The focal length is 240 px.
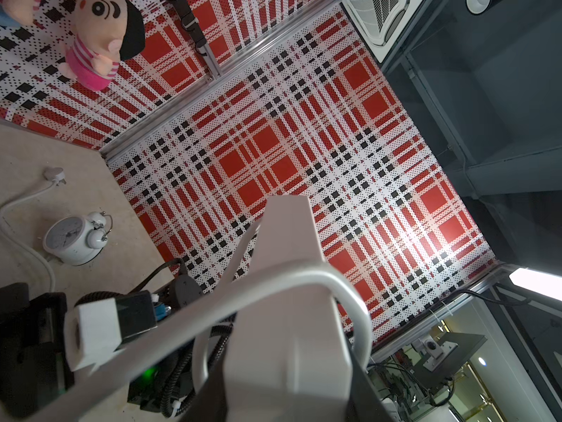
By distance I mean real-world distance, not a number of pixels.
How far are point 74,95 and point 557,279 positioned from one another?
1.306 metres

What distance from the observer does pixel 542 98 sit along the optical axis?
7.091 feet

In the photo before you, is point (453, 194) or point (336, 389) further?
point (453, 194)

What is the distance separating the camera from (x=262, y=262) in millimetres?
96

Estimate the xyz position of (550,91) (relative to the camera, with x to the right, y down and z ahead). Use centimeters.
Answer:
(244.6, -101.8, 208.4)

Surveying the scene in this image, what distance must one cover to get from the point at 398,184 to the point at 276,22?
0.646m

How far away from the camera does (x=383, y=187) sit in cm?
80.5

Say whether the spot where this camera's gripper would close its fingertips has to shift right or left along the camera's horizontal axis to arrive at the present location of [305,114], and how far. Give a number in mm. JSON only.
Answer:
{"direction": "right", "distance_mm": 85}

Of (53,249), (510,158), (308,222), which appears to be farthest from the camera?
(510,158)

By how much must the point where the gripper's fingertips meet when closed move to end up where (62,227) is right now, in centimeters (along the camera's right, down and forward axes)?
(-40.8, -2.1, 35.4)

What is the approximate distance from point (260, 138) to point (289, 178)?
0.166 meters

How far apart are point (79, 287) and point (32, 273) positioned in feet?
0.255

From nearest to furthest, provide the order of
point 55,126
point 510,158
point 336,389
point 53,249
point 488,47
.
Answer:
point 336,389
point 53,249
point 55,126
point 510,158
point 488,47

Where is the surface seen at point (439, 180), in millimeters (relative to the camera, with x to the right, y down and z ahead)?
(545, -99, 799)

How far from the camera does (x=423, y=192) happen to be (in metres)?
0.801

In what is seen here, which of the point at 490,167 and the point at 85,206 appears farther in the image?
the point at 490,167

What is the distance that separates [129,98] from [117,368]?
824mm

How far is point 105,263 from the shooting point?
0.553 meters

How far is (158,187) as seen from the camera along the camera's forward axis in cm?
83.6

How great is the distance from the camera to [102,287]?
51.2 cm

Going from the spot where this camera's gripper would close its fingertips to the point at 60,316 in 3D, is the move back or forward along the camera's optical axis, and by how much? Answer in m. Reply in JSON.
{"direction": "forward", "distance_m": 0.108}

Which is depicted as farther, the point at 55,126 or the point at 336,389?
the point at 55,126

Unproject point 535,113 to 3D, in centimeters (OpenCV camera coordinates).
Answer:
(252.6, -90.6, 228.3)

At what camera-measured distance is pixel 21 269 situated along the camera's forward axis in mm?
396

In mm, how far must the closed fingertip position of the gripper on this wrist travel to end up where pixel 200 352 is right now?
36

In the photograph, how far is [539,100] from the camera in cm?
220.0

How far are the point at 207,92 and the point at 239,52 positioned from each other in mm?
160
